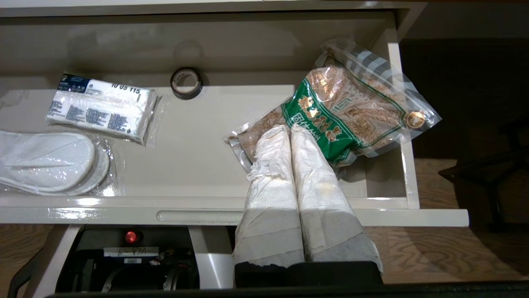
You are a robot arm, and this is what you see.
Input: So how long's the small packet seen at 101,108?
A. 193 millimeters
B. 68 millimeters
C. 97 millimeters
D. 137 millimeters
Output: A
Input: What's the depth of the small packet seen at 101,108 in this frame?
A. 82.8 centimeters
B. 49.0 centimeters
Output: B
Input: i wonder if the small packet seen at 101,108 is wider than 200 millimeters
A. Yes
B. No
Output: B
